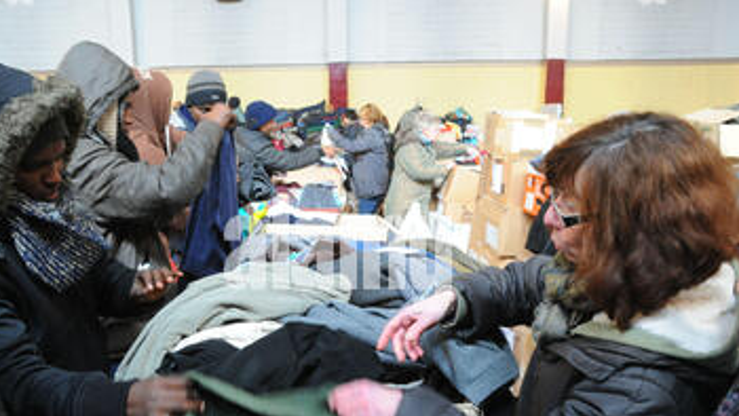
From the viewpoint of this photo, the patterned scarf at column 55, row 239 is 61.8 in away.
